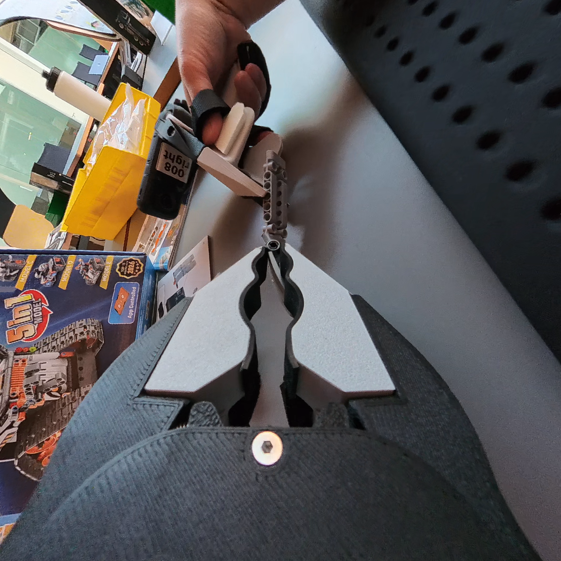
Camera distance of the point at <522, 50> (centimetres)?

11.4 cm

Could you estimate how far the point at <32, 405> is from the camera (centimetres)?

24.5 cm

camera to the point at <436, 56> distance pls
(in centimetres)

14.1 cm

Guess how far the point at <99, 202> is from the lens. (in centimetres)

51.1 cm

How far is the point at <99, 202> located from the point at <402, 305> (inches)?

23.6 in

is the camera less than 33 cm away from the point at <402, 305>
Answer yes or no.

Yes

